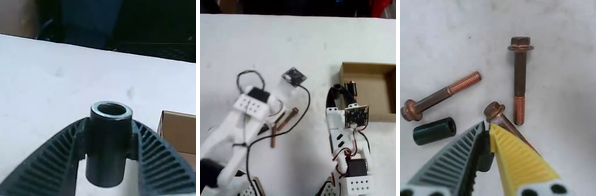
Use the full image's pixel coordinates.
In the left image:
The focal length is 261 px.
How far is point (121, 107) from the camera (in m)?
0.131
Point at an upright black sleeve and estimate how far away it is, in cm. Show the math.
Pixel: (109, 146)
Endpoints: (108, 101), (108, 187)
Apparent size = 187 - 101 = 86 px
True size: about 4.2 cm
Distance = focal length * true size / apparent size = 261 * 4.2 / 86 = 12.7 cm
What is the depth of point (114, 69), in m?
0.439
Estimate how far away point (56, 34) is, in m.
0.710
